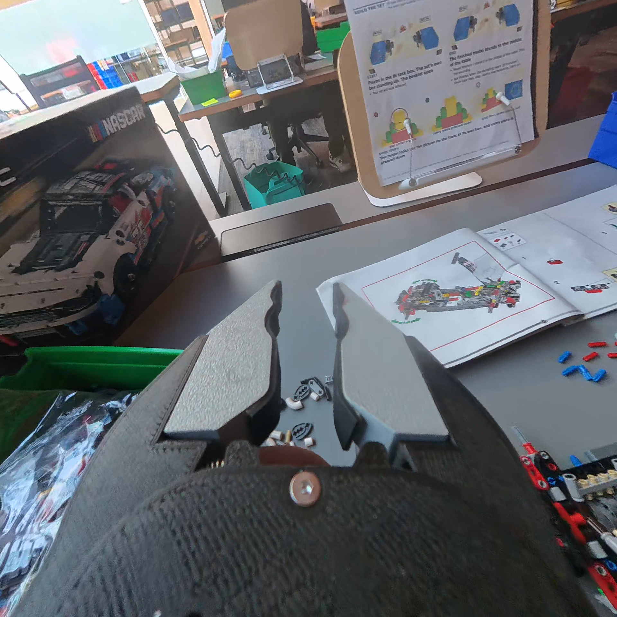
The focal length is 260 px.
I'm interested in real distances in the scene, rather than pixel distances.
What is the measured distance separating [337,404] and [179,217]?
51.9 cm

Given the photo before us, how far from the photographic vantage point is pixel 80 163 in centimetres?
33.7

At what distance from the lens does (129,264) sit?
42.0 centimetres

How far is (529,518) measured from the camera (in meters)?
0.05

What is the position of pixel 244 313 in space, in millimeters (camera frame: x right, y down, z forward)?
(-26, 2, 105)

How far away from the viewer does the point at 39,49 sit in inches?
158.21

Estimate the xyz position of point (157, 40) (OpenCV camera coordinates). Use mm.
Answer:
(-2793, -4971, 4793)

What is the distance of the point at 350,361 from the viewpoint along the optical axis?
0.08 metres

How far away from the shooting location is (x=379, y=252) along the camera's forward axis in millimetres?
444

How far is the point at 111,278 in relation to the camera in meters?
0.40

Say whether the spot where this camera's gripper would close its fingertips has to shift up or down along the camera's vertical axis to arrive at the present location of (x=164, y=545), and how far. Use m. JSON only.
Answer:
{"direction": "down", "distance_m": 0.054}

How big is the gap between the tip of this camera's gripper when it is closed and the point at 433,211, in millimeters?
442

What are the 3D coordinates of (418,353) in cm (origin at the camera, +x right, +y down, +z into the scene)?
(3.7, 1.5, 8.6)

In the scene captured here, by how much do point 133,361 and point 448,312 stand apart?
374 mm

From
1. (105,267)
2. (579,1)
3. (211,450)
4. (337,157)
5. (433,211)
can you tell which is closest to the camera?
(211,450)

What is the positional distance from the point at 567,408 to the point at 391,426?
307mm

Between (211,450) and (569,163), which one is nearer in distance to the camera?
(211,450)

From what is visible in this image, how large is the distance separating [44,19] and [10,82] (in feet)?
9.66

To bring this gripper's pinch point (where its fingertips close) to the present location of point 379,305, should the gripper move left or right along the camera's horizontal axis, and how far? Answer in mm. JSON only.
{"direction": "right", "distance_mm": 100}

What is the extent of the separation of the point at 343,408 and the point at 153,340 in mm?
422

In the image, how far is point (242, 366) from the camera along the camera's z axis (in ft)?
0.27

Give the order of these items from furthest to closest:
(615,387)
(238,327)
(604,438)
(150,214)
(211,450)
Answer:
1. (150,214)
2. (615,387)
3. (604,438)
4. (238,327)
5. (211,450)

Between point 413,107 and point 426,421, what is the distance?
501mm

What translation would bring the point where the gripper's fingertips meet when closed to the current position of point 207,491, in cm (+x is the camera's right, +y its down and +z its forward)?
(-1.9, 5.0, -10.3)

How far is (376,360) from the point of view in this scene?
83mm

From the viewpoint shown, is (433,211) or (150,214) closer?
(150,214)

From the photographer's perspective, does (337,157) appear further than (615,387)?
Yes
